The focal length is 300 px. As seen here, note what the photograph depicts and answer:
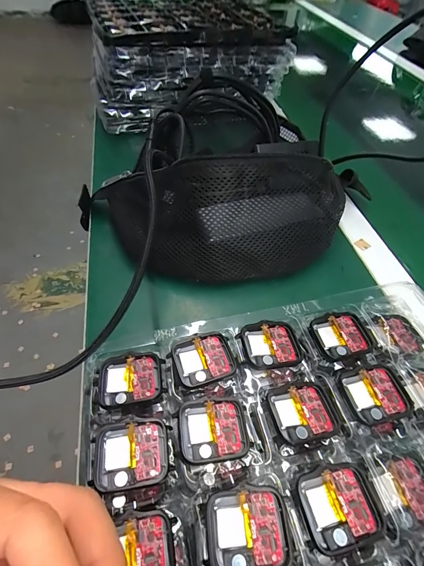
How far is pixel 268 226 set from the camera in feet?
0.938

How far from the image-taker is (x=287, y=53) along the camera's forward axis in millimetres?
466

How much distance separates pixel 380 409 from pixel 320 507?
0.249ft

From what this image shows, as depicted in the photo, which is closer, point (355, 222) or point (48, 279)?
point (355, 222)

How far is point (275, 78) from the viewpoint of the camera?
0.482 m

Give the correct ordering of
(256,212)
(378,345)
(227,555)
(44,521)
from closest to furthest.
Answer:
(44,521), (227,555), (378,345), (256,212)

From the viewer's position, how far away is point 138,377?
214 millimetres

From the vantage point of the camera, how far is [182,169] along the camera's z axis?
275mm

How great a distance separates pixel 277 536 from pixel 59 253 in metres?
1.279

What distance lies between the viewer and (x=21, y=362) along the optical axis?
0.955 m

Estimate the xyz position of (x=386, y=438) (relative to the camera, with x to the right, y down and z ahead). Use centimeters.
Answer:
(11.8, 10.5, 20.0)

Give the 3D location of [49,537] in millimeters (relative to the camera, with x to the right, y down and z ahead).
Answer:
(-60, 93, 109)

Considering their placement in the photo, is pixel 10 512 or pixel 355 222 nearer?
pixel 10 512

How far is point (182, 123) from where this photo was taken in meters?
0.283

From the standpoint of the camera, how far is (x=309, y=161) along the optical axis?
0.927ft

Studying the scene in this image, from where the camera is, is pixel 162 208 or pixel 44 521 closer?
pixel 44 521

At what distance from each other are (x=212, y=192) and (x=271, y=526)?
0.784 ft

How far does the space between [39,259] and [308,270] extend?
1207 mm

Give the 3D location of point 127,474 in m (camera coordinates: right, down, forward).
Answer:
(-0.050, 0.113, 0.175)

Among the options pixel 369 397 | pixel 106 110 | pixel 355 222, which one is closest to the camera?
pixel 369 397

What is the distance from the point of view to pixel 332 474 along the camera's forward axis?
0.180 meters

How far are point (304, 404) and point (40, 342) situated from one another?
1.023 meters

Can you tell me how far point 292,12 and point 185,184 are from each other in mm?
1497
